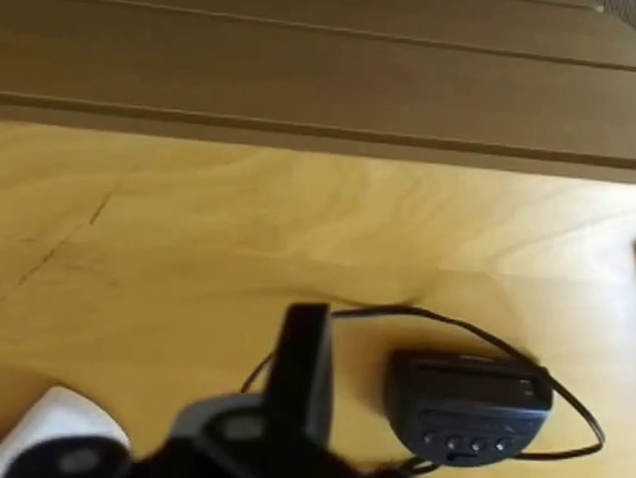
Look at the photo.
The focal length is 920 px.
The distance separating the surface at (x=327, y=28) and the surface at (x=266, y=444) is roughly 64.4 cm.
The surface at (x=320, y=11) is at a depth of 76.9 cm.
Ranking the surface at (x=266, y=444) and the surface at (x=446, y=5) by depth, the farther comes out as the surface at (x=446, y=5).
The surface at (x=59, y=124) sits 47.2 cm from the camera.
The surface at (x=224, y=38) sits 65.9 cm from the camera.
